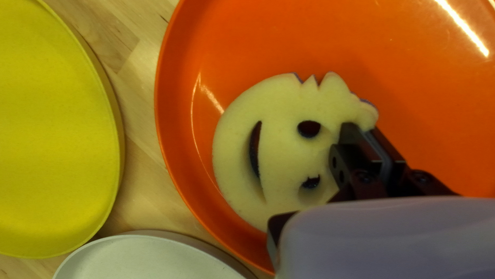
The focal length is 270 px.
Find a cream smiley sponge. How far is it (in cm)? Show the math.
Location: (277, 131)
Opposite edges: (231, 206), (343, 80)
Size in the image = sqrt((343 - 231)^2 + (206 - 80)^2) = 169 px
Actual size: about 10.6 cm
Depth = focal length * actual size / size in the image = 270 * 10.6 / 169 = 16.9 cm
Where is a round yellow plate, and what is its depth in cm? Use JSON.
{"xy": [60, 124], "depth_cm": 23.5}
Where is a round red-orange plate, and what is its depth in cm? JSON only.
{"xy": [408, 49], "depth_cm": 16.9}
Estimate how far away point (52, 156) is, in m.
0.246
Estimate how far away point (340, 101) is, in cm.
15.0
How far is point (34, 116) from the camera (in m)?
0.238
